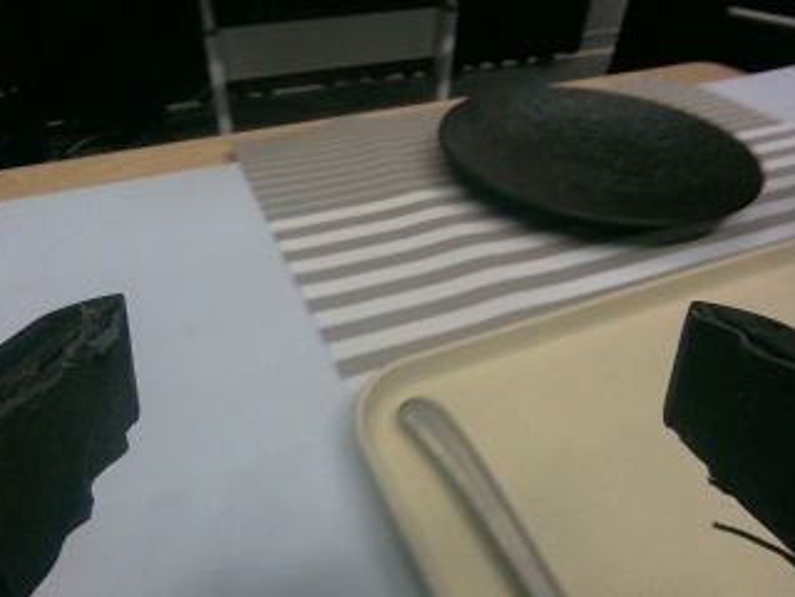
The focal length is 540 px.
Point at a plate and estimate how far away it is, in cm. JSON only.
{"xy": [592, 155], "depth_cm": 38.6}
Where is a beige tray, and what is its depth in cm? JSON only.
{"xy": [592, 399], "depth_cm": 22.5}
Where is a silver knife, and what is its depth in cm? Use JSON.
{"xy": [463, 473], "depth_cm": 19.4}
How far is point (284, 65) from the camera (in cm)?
167.3
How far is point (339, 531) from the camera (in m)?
0.186
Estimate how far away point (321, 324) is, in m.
0.265
